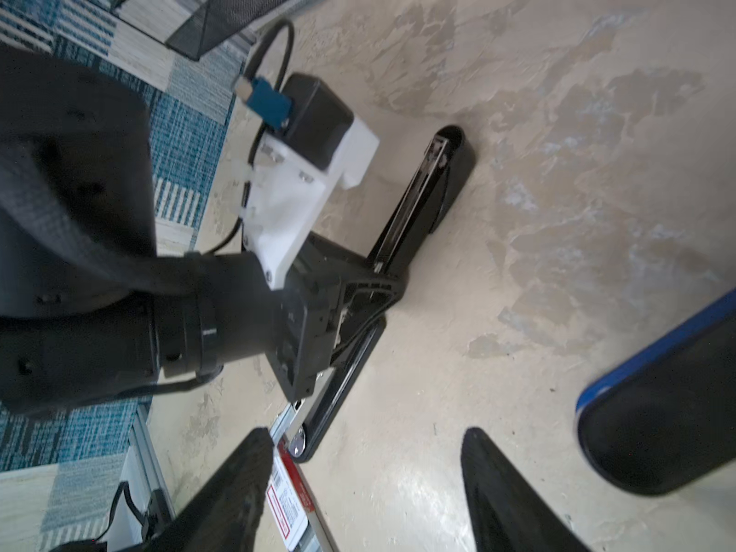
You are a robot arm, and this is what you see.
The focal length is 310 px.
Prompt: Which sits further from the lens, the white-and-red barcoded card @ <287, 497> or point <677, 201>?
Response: the white-and-red barcoded card @ <287, 497>

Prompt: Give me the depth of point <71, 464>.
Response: 23.4 inches

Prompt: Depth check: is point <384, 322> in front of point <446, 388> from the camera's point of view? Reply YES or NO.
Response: NO

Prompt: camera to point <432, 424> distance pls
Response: 8.2 inches

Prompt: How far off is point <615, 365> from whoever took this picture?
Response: 5.9 inches

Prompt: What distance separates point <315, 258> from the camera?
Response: 6.9 inches

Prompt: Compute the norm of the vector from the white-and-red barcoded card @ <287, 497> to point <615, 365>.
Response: 10.5 inches

